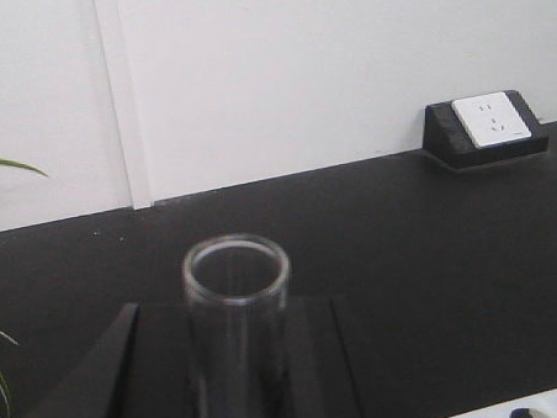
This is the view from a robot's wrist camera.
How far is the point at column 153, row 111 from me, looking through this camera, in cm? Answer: 78.3 cm
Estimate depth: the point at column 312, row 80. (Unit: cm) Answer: 83.9 cm
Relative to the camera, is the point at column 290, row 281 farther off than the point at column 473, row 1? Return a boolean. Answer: false
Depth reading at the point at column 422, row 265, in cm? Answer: 67.3 cm
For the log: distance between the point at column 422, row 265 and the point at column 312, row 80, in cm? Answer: 30.8 cm
